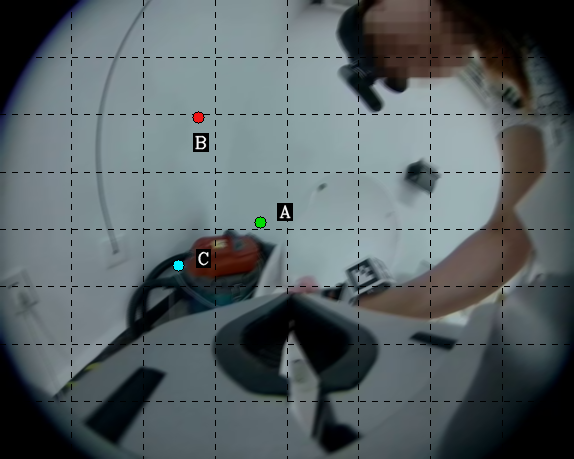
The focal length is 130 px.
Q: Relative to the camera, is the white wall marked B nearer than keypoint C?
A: yep
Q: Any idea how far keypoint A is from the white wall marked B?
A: It's about 62.2 cm.
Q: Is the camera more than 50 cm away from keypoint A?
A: yep
